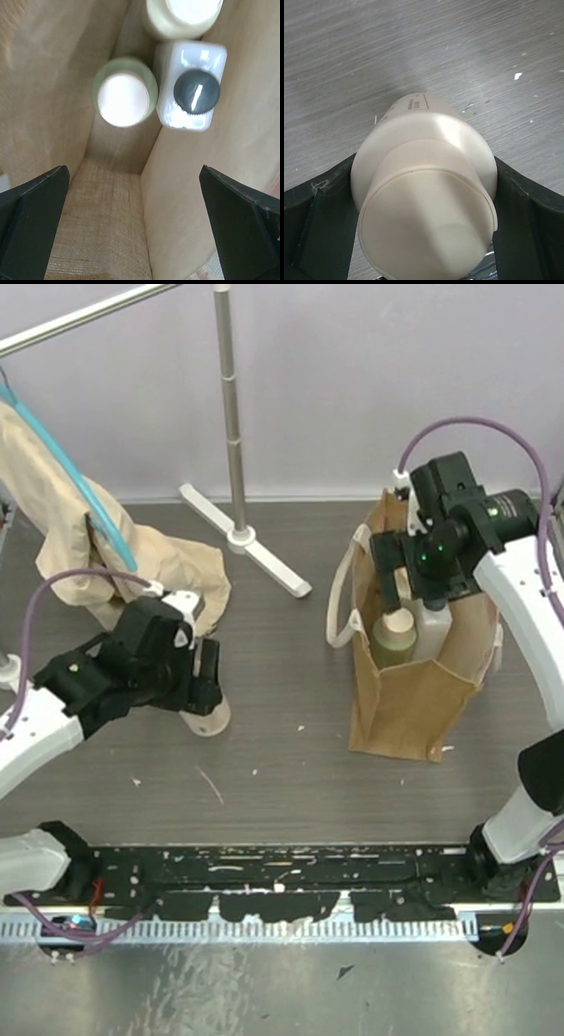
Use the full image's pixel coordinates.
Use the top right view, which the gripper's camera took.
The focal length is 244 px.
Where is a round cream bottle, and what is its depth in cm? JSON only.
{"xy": [424, 193], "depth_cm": 8.5}
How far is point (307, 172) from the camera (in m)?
0.28
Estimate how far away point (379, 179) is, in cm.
8.9
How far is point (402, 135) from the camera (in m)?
0.11
